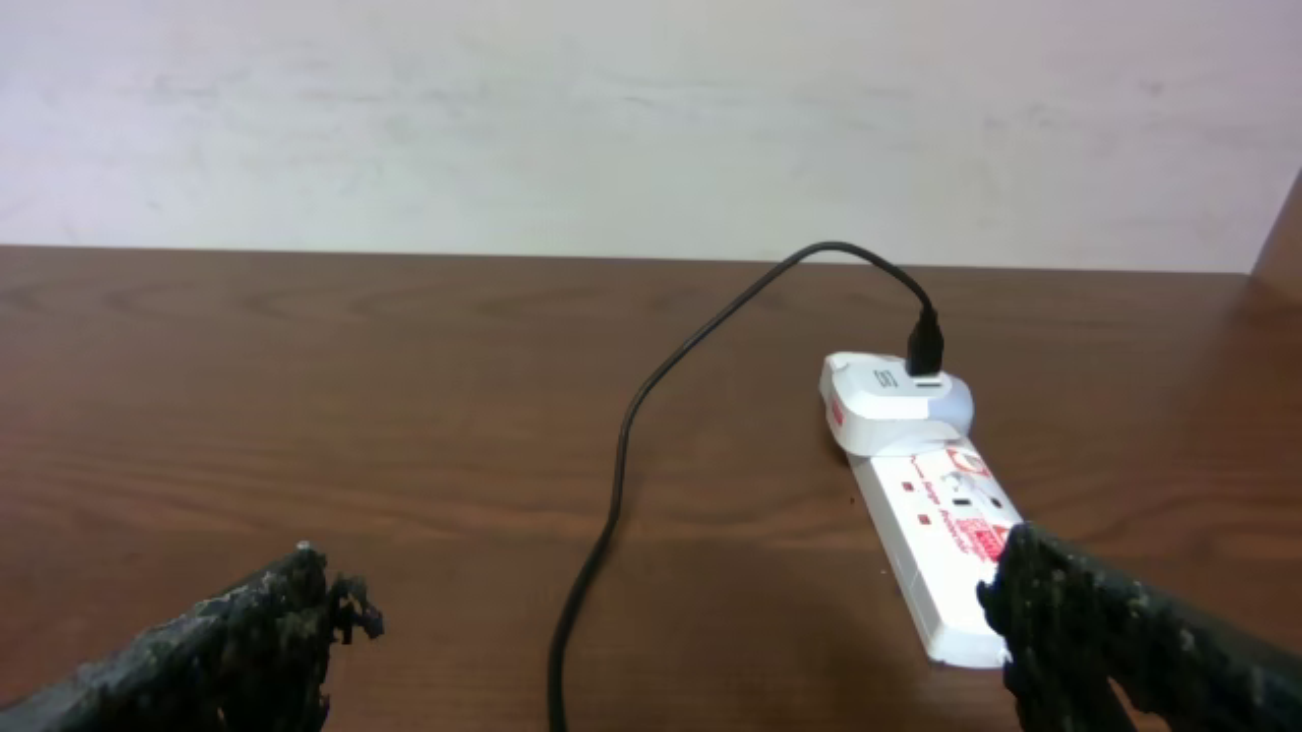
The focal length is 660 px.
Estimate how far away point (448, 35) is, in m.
0.525
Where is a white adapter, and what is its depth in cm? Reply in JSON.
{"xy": [942, 509], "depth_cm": 31.1}
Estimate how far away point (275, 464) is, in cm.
37.1
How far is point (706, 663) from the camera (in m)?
0.269
